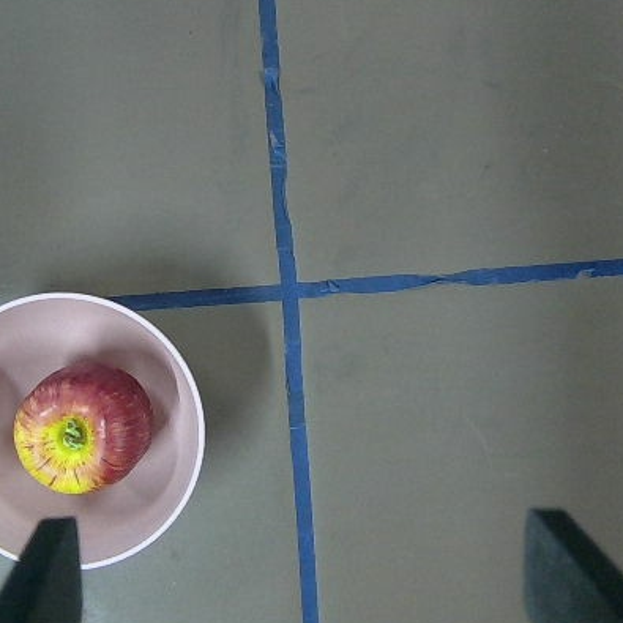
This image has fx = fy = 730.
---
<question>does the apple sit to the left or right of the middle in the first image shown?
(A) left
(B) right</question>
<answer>A</answer>
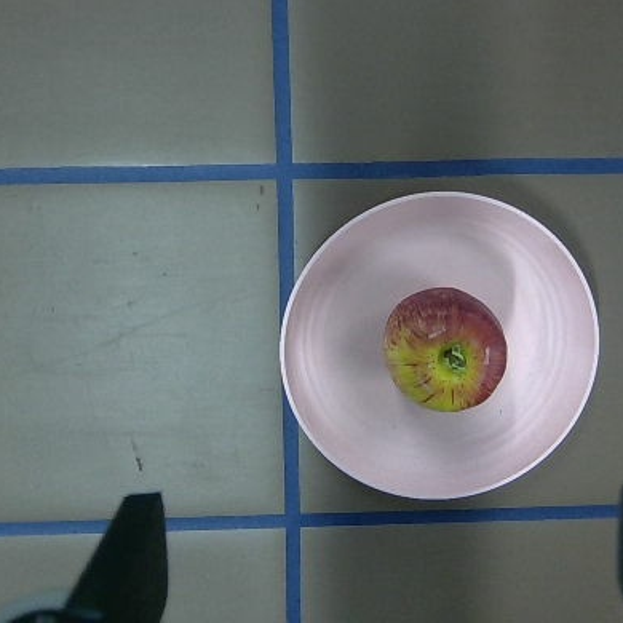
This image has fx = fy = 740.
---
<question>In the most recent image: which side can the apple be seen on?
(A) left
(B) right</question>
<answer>B</answer>
